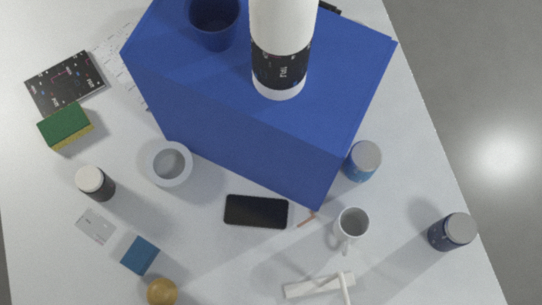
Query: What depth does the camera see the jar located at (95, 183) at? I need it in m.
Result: 1.15 m
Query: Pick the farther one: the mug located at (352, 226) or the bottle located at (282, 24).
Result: the mug
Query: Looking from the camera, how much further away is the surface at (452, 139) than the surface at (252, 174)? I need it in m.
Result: 1.01 m
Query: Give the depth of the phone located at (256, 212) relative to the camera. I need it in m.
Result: 1.24 m
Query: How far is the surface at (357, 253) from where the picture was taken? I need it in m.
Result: 1.23 m
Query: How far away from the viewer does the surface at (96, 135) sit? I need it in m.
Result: 1.30 m
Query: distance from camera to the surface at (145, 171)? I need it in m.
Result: 1.28 m
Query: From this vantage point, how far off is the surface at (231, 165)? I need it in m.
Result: 1.22 m
